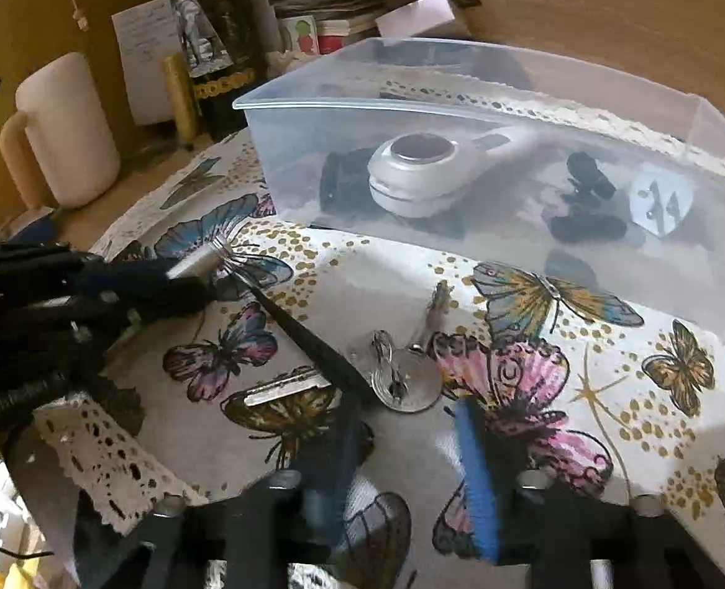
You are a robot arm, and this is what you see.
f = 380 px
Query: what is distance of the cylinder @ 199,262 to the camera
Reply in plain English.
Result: About 6.6 in from the camera.
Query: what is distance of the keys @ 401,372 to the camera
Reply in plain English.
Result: About 5.3 in from the camera.
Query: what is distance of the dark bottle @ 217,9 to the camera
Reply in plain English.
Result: About 9.4 in from the camera.
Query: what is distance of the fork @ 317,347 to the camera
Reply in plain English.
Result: About 5.9 in from the camera.
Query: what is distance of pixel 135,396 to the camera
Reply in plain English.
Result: About 5.5 in from the camera.
